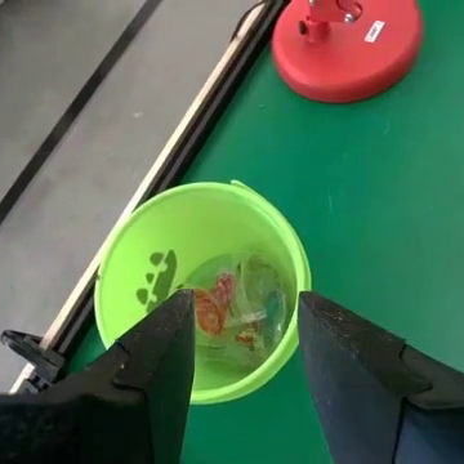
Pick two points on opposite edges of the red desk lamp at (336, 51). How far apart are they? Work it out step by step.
Actual size: about 13.8 cm
Endpoints: (273, 51), (416, 51)
Apparent size = 416 - 273 = 143 px
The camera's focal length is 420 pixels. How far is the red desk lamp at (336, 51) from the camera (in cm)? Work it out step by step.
Depth = focal length * actual size / apparent size = 420 * 13.8 / 143 = 40.5 cm
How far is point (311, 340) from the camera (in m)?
0.094
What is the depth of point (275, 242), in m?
0.324
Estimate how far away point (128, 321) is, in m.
0.321
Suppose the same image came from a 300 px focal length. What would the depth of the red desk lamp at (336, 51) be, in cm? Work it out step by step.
Depth = focal length * actual size / apparent size = 300 * 13.8 / 143 = 29.0 cm
